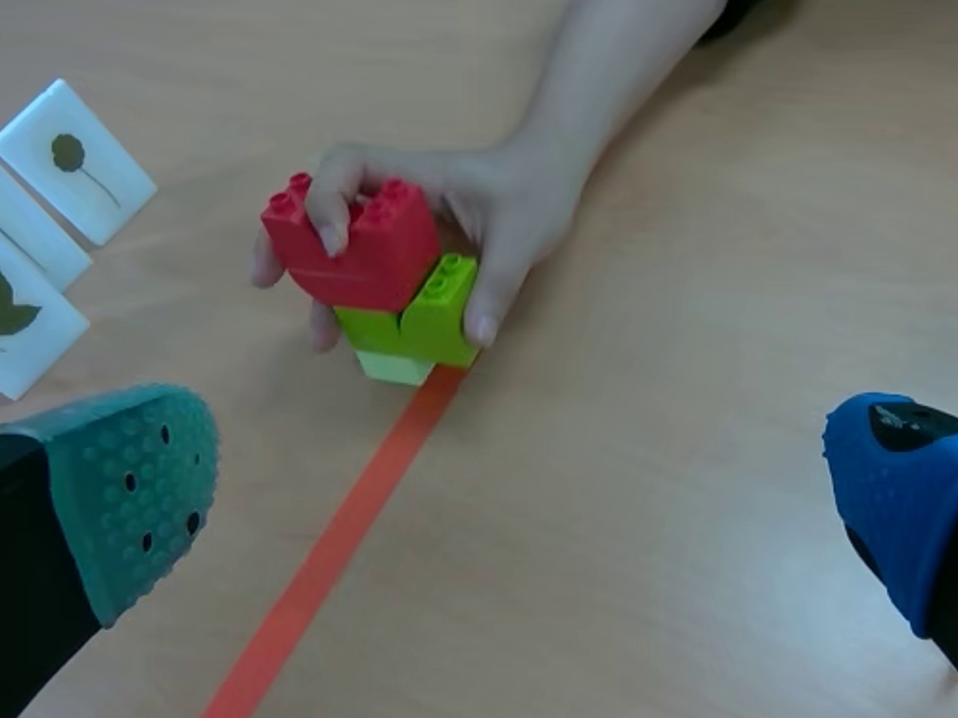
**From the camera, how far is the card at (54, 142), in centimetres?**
43.8 cm

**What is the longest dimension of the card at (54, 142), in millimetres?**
88 mm

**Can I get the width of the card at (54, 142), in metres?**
0.056 m

